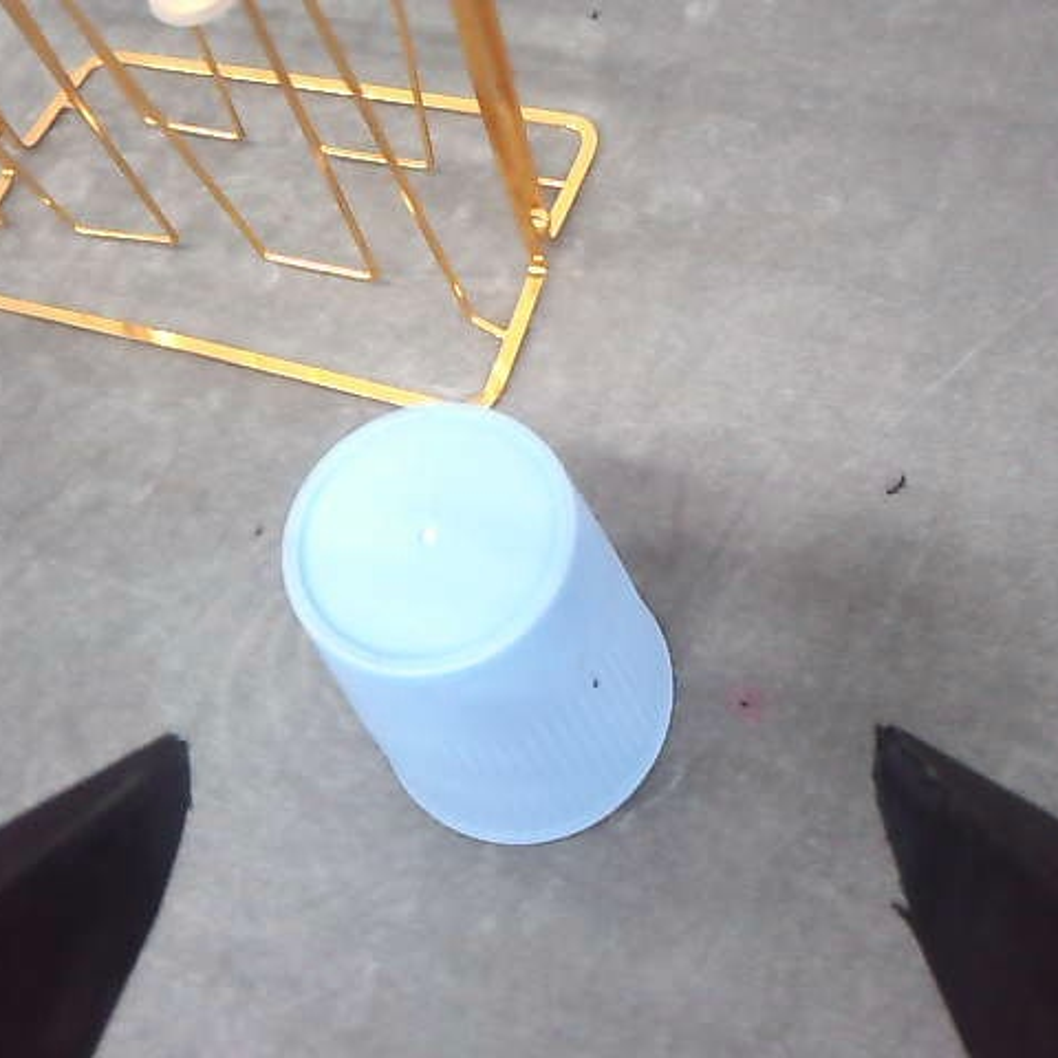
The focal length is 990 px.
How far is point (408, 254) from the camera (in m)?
0.354
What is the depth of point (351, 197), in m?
0.369
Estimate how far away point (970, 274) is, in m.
0.315
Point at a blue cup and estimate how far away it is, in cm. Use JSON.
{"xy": [461, 594], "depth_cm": 17.8}
